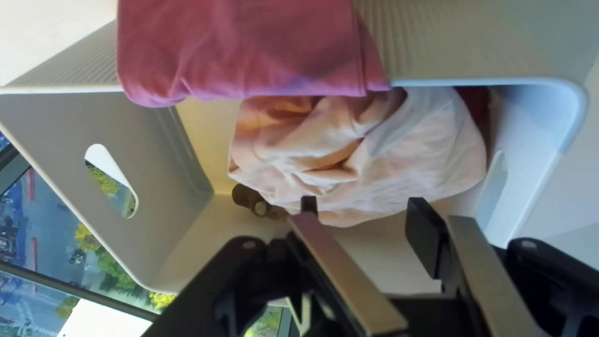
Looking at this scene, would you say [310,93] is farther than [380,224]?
No

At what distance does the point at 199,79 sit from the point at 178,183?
0.302 meters

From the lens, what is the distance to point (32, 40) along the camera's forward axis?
15.23 inches

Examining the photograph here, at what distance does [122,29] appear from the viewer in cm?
21.0

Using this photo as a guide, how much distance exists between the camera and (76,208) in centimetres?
32.2

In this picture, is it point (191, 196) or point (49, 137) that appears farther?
point (191, 196)

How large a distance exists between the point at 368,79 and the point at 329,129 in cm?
5.4

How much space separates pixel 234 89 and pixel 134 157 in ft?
0.831

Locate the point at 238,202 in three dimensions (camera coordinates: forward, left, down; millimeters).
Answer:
(448, 83, 43)

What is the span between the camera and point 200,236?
0.469m

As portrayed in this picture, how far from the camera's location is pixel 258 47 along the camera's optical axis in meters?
0.188

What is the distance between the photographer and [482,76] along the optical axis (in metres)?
0.170

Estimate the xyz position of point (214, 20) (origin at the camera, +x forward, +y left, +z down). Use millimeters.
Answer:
(200, 51, -87)

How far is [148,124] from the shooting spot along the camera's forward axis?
0.403m

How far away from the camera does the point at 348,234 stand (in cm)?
43.9

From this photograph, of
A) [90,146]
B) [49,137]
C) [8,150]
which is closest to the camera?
[49,137]

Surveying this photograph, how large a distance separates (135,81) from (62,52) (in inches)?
5.25
